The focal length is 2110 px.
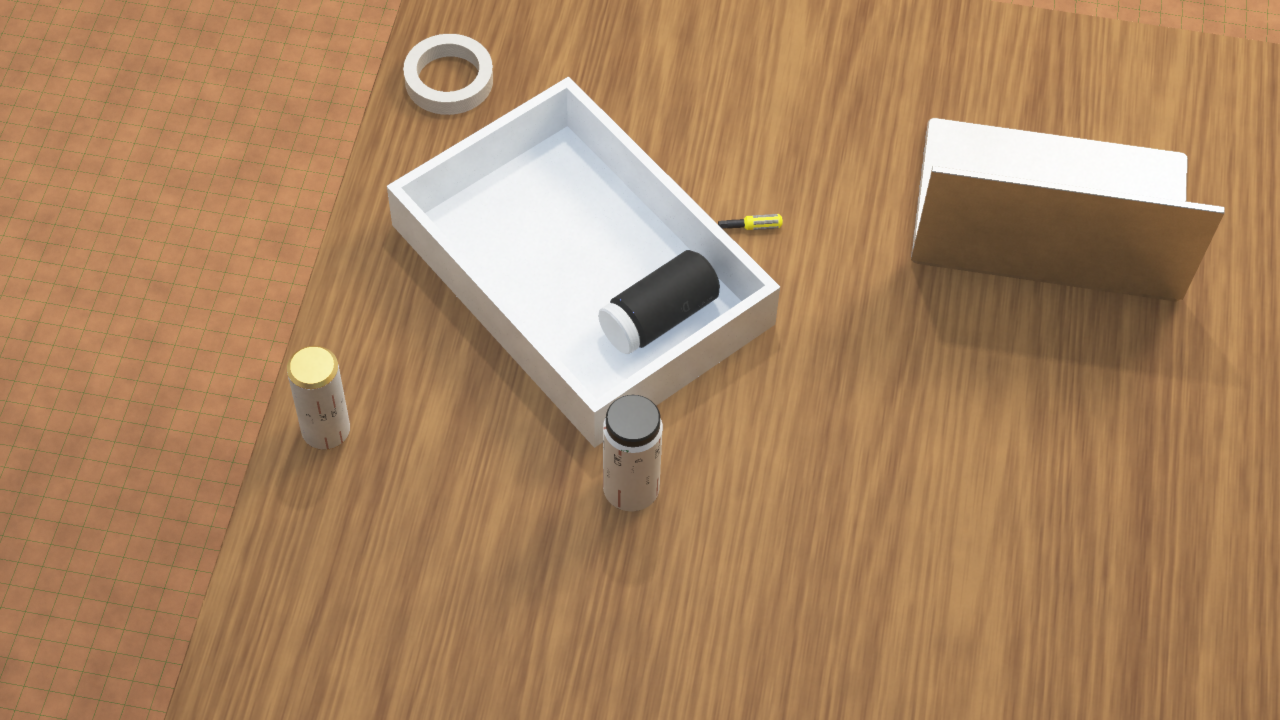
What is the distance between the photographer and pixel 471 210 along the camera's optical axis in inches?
96.73

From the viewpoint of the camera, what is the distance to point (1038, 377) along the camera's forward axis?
2.350 m

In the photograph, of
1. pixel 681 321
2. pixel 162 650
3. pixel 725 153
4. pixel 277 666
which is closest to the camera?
pixel 277 666

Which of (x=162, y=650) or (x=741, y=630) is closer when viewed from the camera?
(x=741, y=630)

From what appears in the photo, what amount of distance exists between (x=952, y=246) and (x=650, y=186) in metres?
0.351

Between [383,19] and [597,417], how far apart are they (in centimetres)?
169.3

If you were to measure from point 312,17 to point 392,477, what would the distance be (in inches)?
66.07

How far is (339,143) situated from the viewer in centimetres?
359.3

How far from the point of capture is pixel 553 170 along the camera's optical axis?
2490 millimetres

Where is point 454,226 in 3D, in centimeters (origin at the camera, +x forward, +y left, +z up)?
(244.4, 21.5, 15.5)

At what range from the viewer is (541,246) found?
243.1 centimetres

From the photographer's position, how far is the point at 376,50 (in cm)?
370.5

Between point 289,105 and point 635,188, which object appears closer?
point 635,188

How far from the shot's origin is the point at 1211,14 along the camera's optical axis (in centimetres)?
378.3

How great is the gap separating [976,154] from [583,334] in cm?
52.8

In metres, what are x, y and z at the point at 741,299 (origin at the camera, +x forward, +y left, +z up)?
(2.392, -0.115, 0.069)

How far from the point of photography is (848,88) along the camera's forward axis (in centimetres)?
256.9
